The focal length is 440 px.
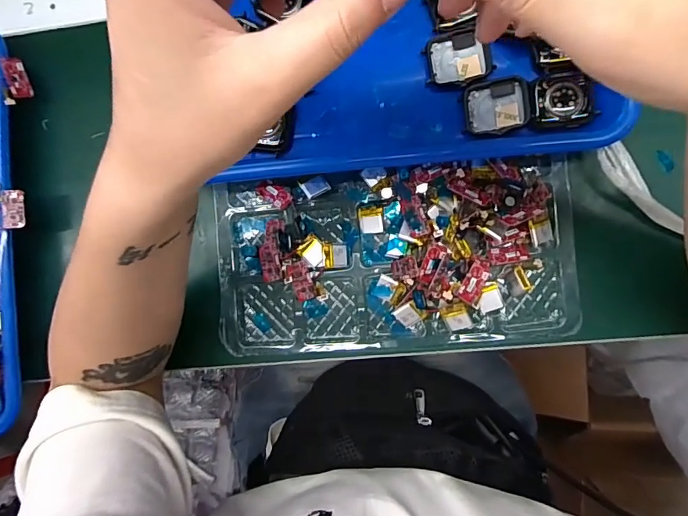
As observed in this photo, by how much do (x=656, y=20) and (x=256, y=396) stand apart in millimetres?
506

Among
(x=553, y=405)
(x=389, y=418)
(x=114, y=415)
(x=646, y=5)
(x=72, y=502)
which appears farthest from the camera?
(x=553, y=405)

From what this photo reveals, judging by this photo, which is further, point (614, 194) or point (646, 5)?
point (614, 194)

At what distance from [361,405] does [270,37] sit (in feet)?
1.132

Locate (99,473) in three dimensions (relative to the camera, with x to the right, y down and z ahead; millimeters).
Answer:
(-130, 114, 235)

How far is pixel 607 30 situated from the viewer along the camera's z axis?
0.119 m

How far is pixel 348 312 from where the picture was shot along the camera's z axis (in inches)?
13.49

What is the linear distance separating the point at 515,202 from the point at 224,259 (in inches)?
8.64

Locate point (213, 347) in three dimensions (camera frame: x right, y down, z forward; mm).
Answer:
(-103, 71, 349)

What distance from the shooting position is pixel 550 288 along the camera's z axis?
0.326 m

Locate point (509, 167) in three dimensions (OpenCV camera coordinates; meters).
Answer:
(0.118, -0.065, 0.317)

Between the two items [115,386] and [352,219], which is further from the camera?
[352,219]

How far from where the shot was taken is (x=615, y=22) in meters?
0.118

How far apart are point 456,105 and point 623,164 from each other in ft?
0.411

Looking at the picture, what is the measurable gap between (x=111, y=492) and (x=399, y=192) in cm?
25.1

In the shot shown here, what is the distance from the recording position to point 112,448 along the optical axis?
244 mm

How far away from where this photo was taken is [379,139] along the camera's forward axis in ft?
1.084

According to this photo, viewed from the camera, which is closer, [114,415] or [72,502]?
[72,502]

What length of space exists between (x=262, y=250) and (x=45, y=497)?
0.193 metres

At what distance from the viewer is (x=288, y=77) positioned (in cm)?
13.0

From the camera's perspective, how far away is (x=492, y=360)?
0.526m

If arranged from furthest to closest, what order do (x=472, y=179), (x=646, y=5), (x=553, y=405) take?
(x=553, y=405) > (x=472, y=179) > (x=646, y=5)

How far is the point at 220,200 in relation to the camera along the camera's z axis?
34.2 cm
